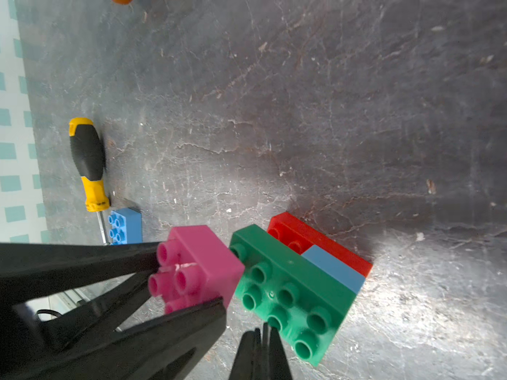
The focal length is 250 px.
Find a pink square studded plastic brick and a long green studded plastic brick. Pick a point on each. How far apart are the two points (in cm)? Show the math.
Pink square studded plastic brick: at (204, 257), depth ≈ 10.2 cm
Long green studded plastic brick: at (290, 299), depth ≈ 11.3 cm
Difference in the image plane ≈ 4.2 cm
Depth difference = 11.3 - 10.2 = 1.1 cm
Distance = √(difference in the image plane² + depth difference²) = √(4.2² + 1.1²) = 4.3 cm
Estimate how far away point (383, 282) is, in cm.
14.4
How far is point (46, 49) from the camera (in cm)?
37.4
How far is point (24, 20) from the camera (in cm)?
40.7
